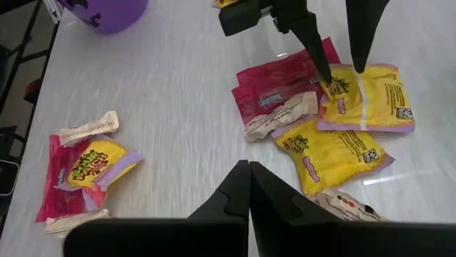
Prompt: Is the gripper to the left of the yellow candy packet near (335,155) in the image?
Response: Yes.

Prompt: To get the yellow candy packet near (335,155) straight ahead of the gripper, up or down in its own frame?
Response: Down.

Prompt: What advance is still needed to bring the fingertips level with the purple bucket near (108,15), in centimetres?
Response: 28.3 cm.

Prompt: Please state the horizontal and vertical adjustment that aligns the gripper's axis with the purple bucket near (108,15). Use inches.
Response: 7.5 in left, then 3.7 in up.

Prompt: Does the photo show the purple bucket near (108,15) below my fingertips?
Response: No.

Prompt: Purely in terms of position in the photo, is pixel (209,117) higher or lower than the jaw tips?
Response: Higher.

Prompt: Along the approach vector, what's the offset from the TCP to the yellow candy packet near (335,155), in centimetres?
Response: 8.6 cm.

